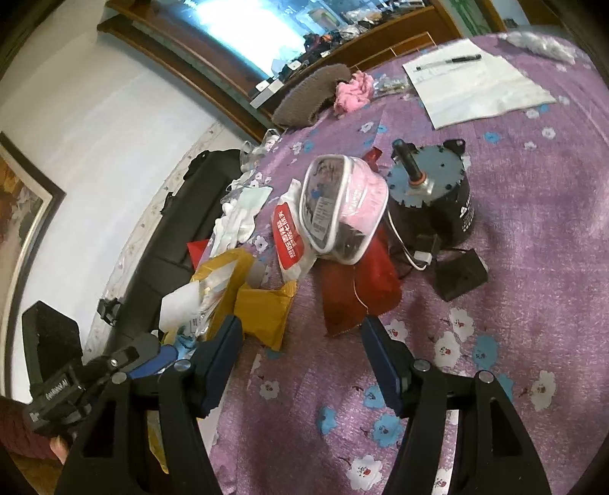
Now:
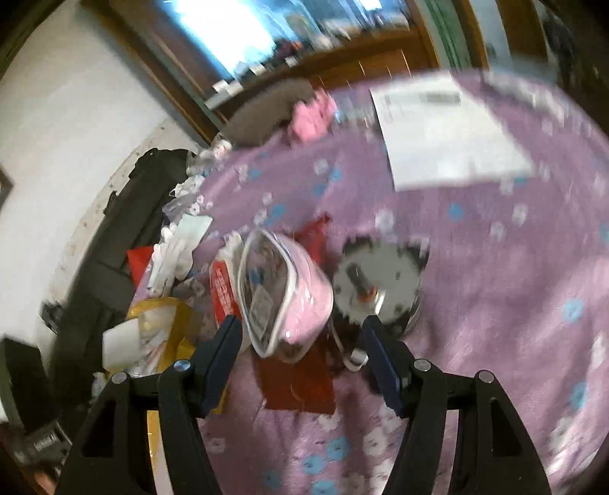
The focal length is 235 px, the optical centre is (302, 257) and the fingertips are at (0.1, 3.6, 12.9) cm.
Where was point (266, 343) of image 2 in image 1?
[326, 238]
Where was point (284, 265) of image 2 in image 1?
[340, 163]
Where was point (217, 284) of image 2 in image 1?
[280, 225]
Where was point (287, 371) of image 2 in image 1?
[350, 277]
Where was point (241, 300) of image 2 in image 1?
[303, 223]
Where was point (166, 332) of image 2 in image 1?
[226, 281]
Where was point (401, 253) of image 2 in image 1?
[442, 149]
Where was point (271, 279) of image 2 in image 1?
[329, 186]
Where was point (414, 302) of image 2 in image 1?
[461, 181]
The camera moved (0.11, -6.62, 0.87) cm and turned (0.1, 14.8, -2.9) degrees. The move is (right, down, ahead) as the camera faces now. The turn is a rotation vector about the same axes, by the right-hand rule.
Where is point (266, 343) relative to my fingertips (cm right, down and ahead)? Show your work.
Same point in image 1: (326, 238)
Lens distortion: small
Without the rotation = (326, 238) rotated by (-0.1, -14.8, 2.9) degrees = (266, 238)
Shift in y = 238 - 343 = -105 px
Pixels from centre = 238 - 257 = -19 px
Depth = (focal length · move down - pixels from centre · move ahead) / shift = (235 · (-6.62) - (-19) · 0.87) / (-105) = (-1555.7 - (-16.53)) / (-105) = -1539.17 / (-105) = 14.7 cm
Right of the camera ≈ -2.3 cm
Down from the camera ≈ 5.7 cm
Offset = (right, down, depth) - fingertips = (-2.3, 5.7, 14.7) - (0.1, 3.6, 12.9) = (-2.4, 2.1, 1.8) cm
Would closing now pinch that exact spot? no
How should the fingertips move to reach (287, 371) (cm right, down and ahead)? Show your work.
Same point in image 1: (350, 277)
Lens distortion: too large to triangulate
Estimated depth ≈ 14.9 cm
Right of the camera ≈ -1.0 cm
Down from the camera ≈ 7.9 cm
Offset = (right, down, depth) - fingertips = (-1.0, 7.9, 14.9) - (0.1, 3.6, 12.9) = (-1.1, 4.3, 2.0) cm
Would closing now pinch that exact spot? no
